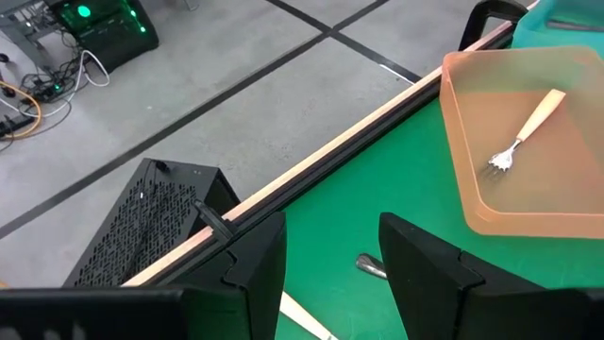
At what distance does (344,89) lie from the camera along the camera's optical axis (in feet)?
5.729

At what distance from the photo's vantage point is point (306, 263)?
0.355 m

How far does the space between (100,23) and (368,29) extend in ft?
5.984

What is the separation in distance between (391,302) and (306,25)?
2.198m

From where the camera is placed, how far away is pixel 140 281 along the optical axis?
1.124 ft

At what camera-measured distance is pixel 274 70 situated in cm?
192.7

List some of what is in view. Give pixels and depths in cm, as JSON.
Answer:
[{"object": "orange tray", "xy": [473, 189], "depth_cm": 32.0}]

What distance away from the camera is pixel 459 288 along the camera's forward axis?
6.0cm

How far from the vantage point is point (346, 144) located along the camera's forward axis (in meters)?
0.424

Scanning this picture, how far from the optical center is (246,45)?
83.44 inches

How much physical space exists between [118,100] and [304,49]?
1.268 m

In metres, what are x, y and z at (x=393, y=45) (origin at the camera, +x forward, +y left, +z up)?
(1.911, -0.552, 0.799)

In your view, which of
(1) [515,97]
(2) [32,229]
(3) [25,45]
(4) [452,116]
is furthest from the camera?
(3) [25,45]

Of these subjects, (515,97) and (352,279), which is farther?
(515,97)

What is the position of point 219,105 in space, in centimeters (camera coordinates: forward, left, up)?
(181.4, 51.0, 40.2)

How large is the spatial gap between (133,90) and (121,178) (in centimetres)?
73.4

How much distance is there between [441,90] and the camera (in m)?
0.444

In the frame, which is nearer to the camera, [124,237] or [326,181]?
[326,181]
